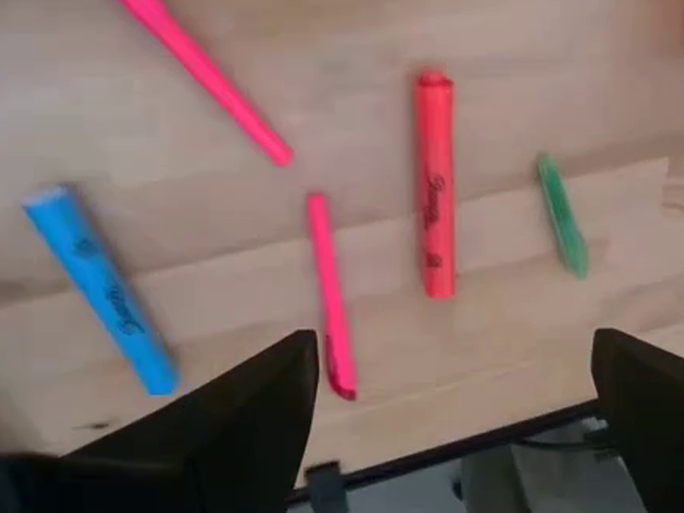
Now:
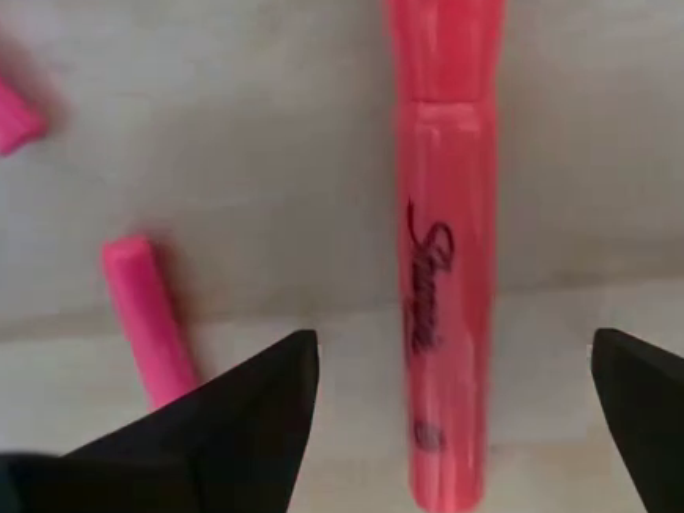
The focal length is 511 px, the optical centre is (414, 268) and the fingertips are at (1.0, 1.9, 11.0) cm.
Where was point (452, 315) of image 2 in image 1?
[441, 208]
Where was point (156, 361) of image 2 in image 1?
[328, 246]
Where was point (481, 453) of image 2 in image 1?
[455, 272]
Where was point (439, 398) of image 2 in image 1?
[440, 243]
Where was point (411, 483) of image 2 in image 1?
[424, 287]
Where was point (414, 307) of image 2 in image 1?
[428, 208]
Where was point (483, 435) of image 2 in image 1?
[454, 264]
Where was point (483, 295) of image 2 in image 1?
[452, 201]
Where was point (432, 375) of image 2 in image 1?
[437, 233]
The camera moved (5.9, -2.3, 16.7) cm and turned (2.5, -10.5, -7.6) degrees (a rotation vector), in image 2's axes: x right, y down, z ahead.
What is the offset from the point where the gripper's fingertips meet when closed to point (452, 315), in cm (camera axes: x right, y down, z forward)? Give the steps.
Same point in image 1: (441, 208)
Lens distortion: small
Corrected for the turn = (441, 208) rotated by (-2.5, 10.5, 7.6) degrees = (543, 240)
Shift in x = 543 − 452 = 91 px
Pixels from centre = 543 − 414 = 129 px
Depth = (focal length × move right − pixels from centre × move ahead) ÷ shift = (511 × 5.9 − 129 × 16.7) ÷ 91 = (3014.9 − 2154.3) ÷ 91 = 860.6 ÷ 91 = 9.5 cm
Right of the camera = (x − centre x) × depth ÷ focal length = (452 − 414) × 9.5 ÷ 511 = 0.7 cm
Down from the camera = (y − centre y) × depth ÷ focal length = (315 − 268) × 9.5 ÷ 511 = 0.9 cm
From the fingertips = (right, down, depth) − fingertips = (0.7, 0.9, 9.5) − (1.0, 1.9, 11.0) = (-0.3, -1.0, -1.5) cm
Between the fingers? maybe
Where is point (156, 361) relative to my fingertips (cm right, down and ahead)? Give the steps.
Same point in image 1: (328, 246)
Lens distortion: small
Corrected for the turn = (328, 246) rotated by (-2.5, 10.5, 7.6) degrees = (424, 264)
Shift in x = 424 − 156 = 268 px
Pixels from centre = 424 − 414 = 10 px
Depth = (focal length × move right − pixels from centre × move ahead) ÷ shift = (511 × 5.9 − 10 × 16.7) ÷ 268 = (3014.9 − 167) ÷ 268 = 2847.9 ÷ 268 = 10.6 cm
Right of the camera = (x − centre x) × depth ÷ focal length = (156 − 414) × 10.6 ÷ 511 = -5.4 cm
Down from the camera = (y − centre y) × depth ÷ focal length = (361 − 268) × 10.6 ÷ 511 = 1.9 cm
From the fingertips = (right, down, depth) − fingertips = (-5.4, 1.9, 10.6) − (1.0, 1.9, 11.0) = (-6.4, 0.0, -0.4) cm
Between the fingers? no
